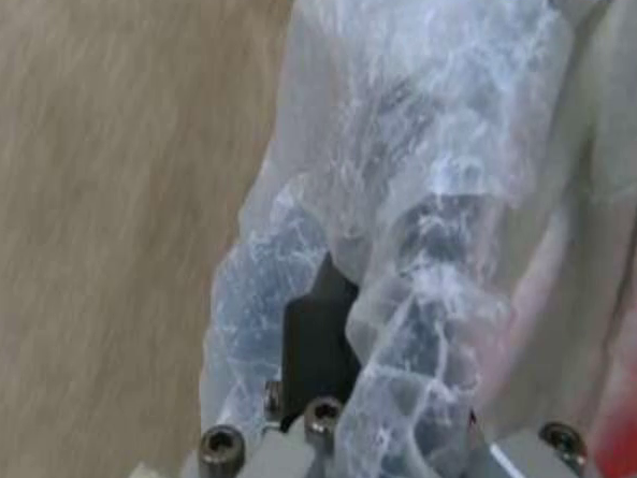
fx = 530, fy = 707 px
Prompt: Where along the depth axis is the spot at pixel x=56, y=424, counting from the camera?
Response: 35.7 centimeters

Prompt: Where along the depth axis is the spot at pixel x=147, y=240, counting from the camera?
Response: 39.2 centimeters

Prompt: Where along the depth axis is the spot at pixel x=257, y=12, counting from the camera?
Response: 45.9 centimeters

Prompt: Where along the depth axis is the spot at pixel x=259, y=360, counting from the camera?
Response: 15.2 centimeters

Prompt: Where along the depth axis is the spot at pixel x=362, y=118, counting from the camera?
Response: 13.4 centimeters

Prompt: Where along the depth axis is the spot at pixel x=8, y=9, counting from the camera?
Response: 41.5 centimeters

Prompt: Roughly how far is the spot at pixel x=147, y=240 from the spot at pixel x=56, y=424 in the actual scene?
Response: 11.8 centimeters

